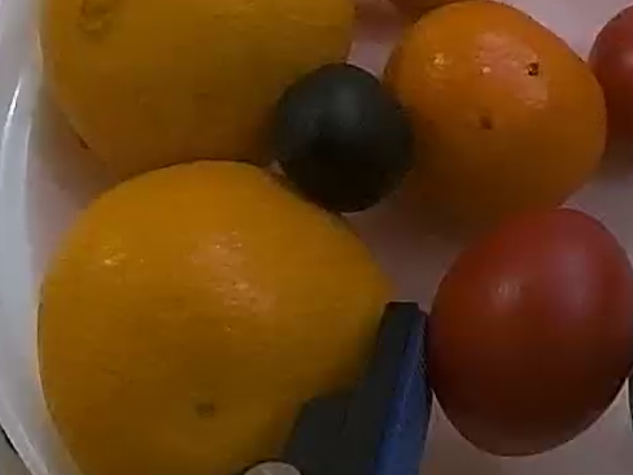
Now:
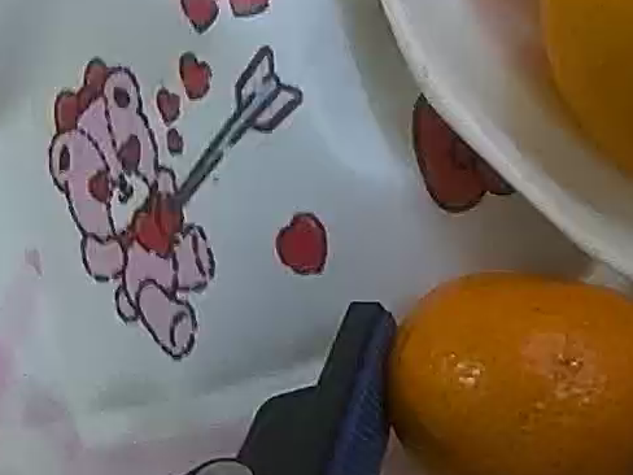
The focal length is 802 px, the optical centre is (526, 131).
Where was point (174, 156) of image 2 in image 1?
out of view
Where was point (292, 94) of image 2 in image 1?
out of view
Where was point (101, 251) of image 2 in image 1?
out of view
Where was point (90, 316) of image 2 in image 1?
out of view
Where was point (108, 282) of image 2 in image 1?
out of view
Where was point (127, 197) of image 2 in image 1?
out of view
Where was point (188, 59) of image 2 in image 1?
out of view
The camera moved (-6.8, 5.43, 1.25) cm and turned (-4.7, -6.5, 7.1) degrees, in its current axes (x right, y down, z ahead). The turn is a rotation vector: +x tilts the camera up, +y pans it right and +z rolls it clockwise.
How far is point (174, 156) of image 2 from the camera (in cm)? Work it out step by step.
In image 1: out of view, so can't triangulate
Estimated depth ≈ 12.9 cm
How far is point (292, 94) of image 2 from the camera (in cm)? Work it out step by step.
In image 1: out of view, so can't triangulate
Estimated depth ≈ 13.1 cm
